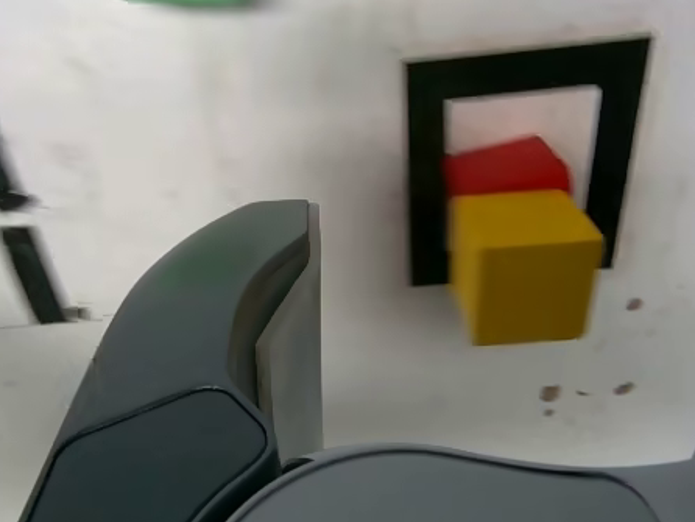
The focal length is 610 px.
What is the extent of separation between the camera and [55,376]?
30.9 cm

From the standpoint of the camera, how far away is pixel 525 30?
23.9 centimetres

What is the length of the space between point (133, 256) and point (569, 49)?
0.668 ft

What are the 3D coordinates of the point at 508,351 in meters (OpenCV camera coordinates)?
(0.082, 0.046, 0.316)

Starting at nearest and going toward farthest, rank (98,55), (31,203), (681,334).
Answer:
(98,55) < (31,203) < (681,334)

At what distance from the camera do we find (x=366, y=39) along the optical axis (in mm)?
236

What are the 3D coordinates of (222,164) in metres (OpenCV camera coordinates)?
(-0.054, -0.041, 0.257)

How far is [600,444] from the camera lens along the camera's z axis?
0.35 meters

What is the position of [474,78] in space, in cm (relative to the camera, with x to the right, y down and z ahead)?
(4.9, -7.1, 24.6)

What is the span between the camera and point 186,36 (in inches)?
9.10

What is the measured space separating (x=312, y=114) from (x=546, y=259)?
0.11 metres

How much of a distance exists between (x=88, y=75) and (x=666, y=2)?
0.22m

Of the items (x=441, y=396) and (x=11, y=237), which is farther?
(x=441, y=396)

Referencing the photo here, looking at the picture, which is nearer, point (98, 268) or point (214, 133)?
point (214, 133)

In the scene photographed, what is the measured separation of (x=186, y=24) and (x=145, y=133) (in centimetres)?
4.7

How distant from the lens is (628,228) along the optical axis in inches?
11.18

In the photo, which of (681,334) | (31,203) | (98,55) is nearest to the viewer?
(98,55)

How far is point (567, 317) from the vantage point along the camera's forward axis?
0.23 metres

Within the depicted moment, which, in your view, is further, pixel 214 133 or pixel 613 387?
pixel 613 387

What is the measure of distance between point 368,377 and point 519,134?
14.2 centimetres

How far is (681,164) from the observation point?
0.27m

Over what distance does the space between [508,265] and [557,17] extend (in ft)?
0.32

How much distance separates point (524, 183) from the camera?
0.24 m
